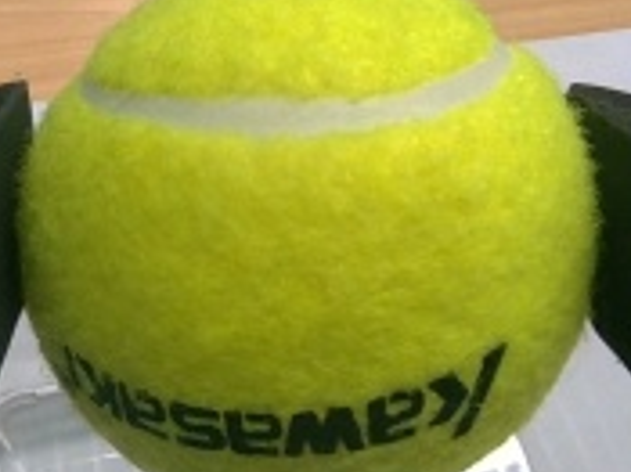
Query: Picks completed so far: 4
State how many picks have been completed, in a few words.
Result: 4 picks
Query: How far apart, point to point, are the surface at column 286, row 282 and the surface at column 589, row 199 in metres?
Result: 0.042
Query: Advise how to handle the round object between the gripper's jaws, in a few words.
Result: Grip firmly on both sides
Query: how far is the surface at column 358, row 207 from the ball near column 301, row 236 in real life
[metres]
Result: 0.006
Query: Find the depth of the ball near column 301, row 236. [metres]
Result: 0.078
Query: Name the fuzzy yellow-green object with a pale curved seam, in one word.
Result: Ball
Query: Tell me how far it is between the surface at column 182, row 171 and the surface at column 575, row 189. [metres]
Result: 0.046
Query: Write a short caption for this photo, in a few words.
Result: Kawasaki tennis ball between gripper jaws
